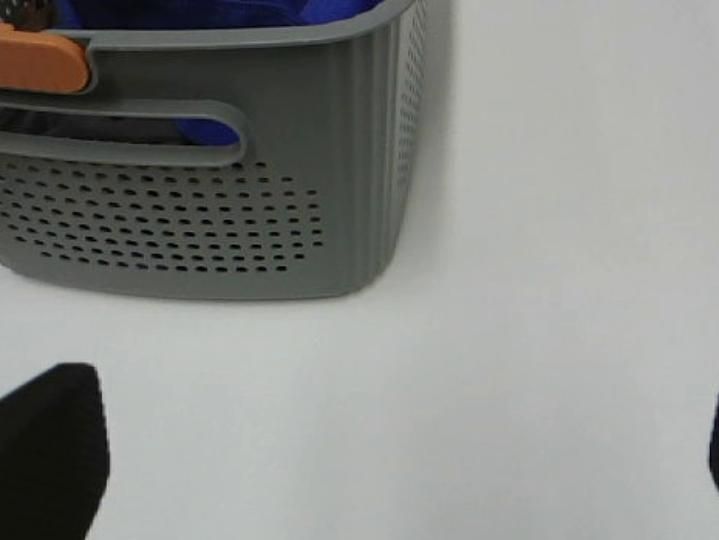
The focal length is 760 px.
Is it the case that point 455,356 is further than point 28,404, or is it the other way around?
point 455,356

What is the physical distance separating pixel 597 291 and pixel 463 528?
155 mm

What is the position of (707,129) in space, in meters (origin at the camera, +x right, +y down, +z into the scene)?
(0.237, -0.096, 0.504)

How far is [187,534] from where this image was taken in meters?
0.361

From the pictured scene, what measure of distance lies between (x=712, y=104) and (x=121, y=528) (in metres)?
0.451

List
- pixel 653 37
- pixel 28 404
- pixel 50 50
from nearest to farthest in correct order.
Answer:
pixel 28 404 < pixel 50 50 < pixel 653 37

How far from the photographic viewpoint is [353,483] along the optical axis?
1.218 feet

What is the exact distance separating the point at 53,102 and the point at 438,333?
0.727 feet

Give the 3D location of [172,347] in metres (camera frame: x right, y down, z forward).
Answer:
(-0.099, 0.041, 0.419)

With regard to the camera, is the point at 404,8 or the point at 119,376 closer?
the point at 404,8

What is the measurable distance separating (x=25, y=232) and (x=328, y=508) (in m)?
0.202

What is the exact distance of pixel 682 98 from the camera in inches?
20.63

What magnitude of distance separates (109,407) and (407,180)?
20.7 centimetres

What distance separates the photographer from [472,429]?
384mm

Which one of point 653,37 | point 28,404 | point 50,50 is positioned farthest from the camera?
point 653,37

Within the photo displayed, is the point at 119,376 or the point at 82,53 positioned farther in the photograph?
the point at 119,376

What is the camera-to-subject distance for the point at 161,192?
0.351 meters

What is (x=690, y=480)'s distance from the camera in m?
0.364

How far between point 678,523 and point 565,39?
0.362 meters

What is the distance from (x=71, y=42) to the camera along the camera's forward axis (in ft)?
0.902

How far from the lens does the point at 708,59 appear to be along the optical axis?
0.549 metres

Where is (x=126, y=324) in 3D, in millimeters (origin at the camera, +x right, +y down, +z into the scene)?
(-126, 29, 429)

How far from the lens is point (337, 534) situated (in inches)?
14.09
